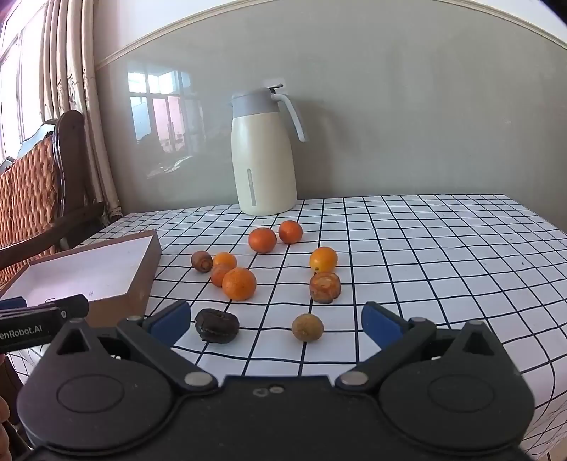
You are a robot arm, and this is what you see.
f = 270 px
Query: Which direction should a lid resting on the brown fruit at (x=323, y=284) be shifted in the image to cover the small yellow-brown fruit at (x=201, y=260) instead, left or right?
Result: Left
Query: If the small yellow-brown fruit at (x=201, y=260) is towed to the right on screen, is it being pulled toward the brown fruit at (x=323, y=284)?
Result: Yes
